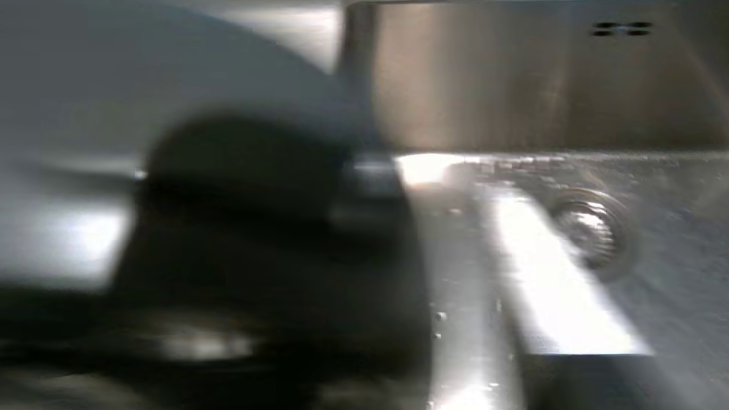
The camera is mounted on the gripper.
**Question:** What is the distance between the camera and pixel (x=610, y=133)?
a. 11.3 cm
b. 118.0 cm
c. 54.1 cm
d. 24.8 cm
**Answer:** c

**Question:** How far is pixel (x=607, y=242) away from pixel (x=370, y=53)?
a. 18.2 cm
b. 32.7 cm
**Answer:** b

**Question:** Depth estimate for pixel (x=607, y=242), please.
a. 78.3 cm
b. 34.4 cm
c. 22.8 cm
d. 51.9 cm
**Answer:** d

**Question:** distance from camera to pixel (x=607, y=188)?
a. 55.1 cm
b. 35.1 cm
**Answer:** a

**Question:** Taking depth into account, what's the distance between pixel (x=607, y=188) and pixel (x=468, y=374)?
a. 18.7 cm
b. 41.5 cm
c. 27.9 cm
d. 61.8 cm
**Answer:** c

**Question:** How long would a straight line from pixel (x=660, y=4) to pixel (x=610, y=133) be?
a. 32.2 cm
b. 16.6 cm
**Answer:** b

**Question:** If I'm looking through this camera, how far away is pixel (x=660, y=4)?
a. 40.3 cm
b. 77.2 cm
c. 21.0 cm
**Answer:** a

**Question:** I want to know how far pixel (x=694, y=375) is from the camera.
a. 23.4 cm
b. 12.4 cm
c. 44.0 cm
**Answer:** c

